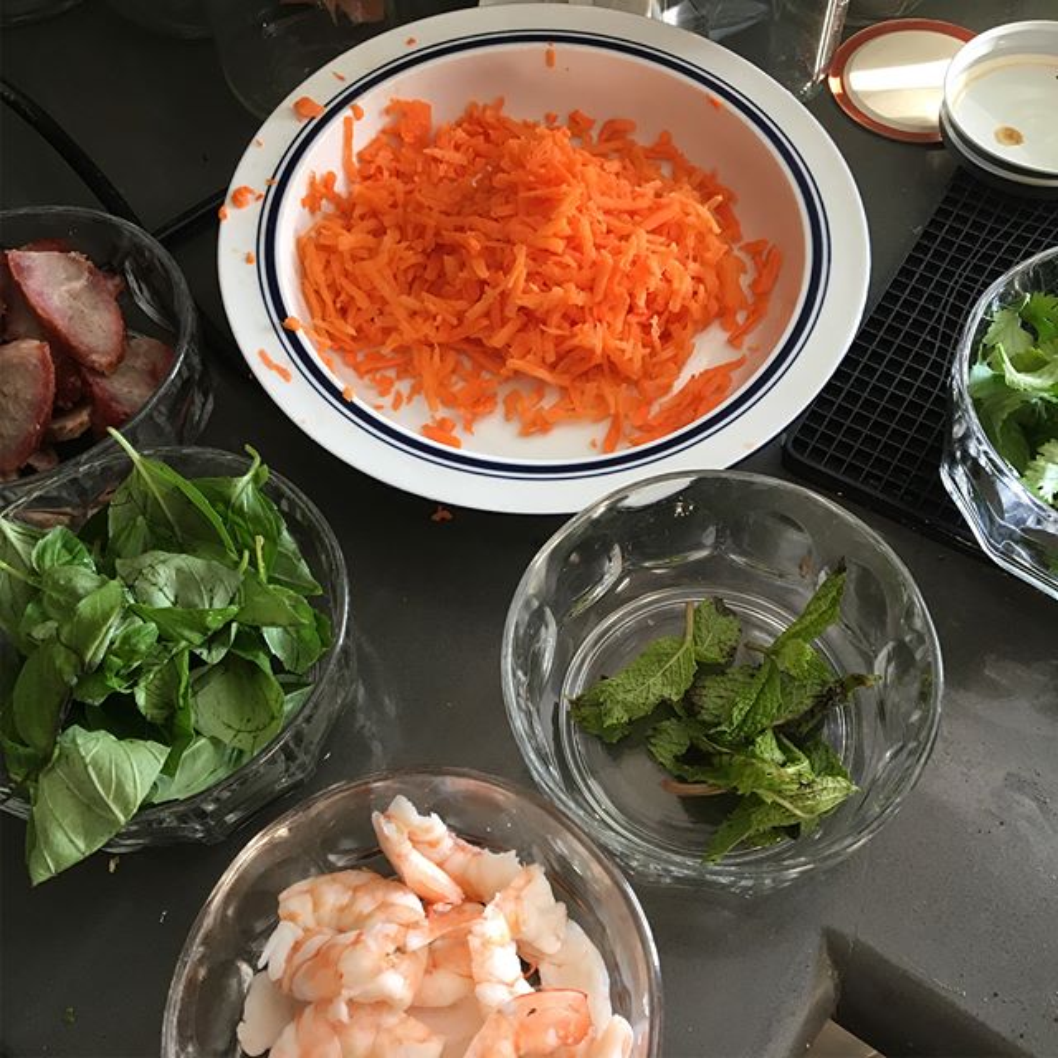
1. Tell me if the cooked shrimp at (x=344, y=964) is farther away than the shredded carrot at (x=528, y=273).
(A) Yes
(B) No
(B)
2. what depth is the charred meat slice at (x=71, y=305) at
(A) 37 cm
(B) 106 cm
(C) 179 cm
(D) 62 cm
(D)
3. What's the camera depth reading for the glass bowl at (x=766, y=587)?
(A) 170 cm
(B) 61 cm
(C) 102 cm
(B)
